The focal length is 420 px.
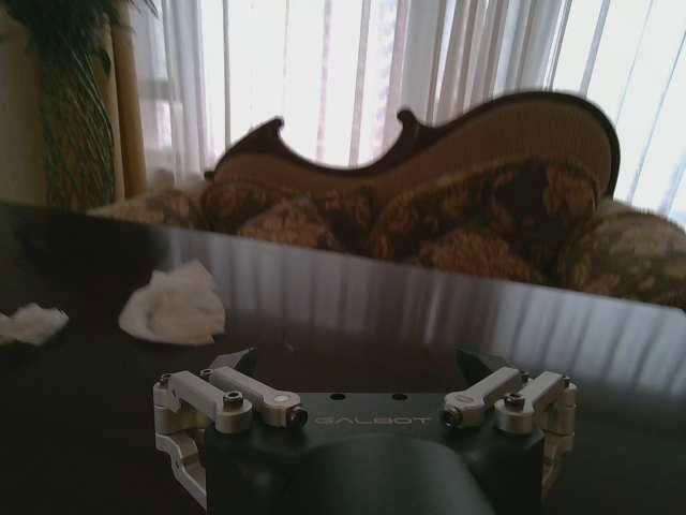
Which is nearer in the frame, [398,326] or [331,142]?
[398,326]

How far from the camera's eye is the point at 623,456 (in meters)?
0.284

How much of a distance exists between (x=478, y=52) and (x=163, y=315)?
84.99 inches

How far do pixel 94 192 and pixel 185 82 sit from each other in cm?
88.6

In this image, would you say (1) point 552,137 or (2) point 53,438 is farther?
(1) point 552,137

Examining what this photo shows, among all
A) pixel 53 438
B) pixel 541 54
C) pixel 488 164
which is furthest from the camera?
pixel 541 54

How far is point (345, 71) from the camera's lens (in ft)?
7.268

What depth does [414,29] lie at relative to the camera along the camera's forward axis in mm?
2082

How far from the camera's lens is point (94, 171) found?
2021mm

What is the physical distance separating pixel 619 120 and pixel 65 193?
269.6cm

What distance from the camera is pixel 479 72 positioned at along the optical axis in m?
2.072

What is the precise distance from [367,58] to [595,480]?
224.7 centimetres

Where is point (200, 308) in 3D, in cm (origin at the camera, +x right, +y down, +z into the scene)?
(-12.9, 4.5, 39.4)

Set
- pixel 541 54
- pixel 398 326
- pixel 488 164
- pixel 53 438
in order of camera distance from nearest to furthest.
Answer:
pixel 53 438, pixel 398 326, pixel 488 164, pixel 541 54

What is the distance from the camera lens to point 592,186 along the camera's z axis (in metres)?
1.357

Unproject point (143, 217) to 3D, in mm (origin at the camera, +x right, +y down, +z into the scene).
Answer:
(-662, -145, 1415)

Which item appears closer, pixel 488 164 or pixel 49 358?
pixel 49 358

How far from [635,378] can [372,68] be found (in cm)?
212.4

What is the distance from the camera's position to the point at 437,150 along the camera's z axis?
1.661 m

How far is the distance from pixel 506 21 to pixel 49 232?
215.0cm

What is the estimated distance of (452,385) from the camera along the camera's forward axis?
338 millimetres

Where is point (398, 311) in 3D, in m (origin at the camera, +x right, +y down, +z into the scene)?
(0.063, 0.054, 0.443)

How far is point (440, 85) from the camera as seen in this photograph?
2143mm
